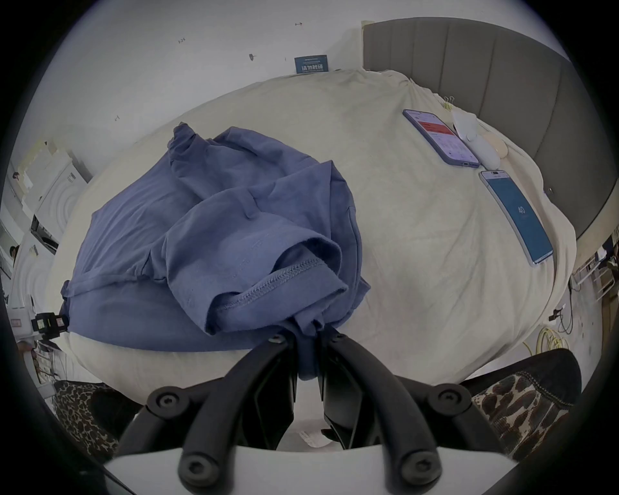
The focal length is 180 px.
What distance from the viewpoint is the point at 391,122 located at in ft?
0.795

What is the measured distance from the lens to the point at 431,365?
0.101 m

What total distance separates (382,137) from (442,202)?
13.4cm

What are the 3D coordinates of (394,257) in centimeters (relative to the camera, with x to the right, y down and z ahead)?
(7.1, 0.8, 14.2)

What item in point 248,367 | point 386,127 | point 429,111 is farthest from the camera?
point 429,111

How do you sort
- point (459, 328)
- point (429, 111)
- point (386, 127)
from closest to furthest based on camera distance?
1. point (459, 328)
2. point (386, 127)
3. point (429, 111)

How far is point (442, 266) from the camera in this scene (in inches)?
5.16

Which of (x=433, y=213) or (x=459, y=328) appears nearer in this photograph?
(x=459, y=328)

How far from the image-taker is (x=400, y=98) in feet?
0.950

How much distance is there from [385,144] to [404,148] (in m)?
0.028

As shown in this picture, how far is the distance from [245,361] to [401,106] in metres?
0.446

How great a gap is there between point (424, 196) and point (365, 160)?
0.083 metres

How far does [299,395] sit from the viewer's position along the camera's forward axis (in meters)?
0.107

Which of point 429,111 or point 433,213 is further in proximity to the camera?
point 429,111

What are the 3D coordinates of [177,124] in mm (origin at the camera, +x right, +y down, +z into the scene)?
(-527, -493, 490)

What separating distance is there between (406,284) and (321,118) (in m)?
0.296

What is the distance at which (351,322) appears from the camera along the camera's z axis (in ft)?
0.410

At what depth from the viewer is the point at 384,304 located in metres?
0.127

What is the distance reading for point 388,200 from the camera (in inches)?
6.67

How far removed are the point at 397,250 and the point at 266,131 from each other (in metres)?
0.279

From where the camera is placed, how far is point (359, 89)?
1.135 feet

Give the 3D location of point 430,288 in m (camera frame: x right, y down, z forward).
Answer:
(0.097, 0.033, 0.126)

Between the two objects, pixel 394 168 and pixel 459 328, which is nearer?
pixel 459 328
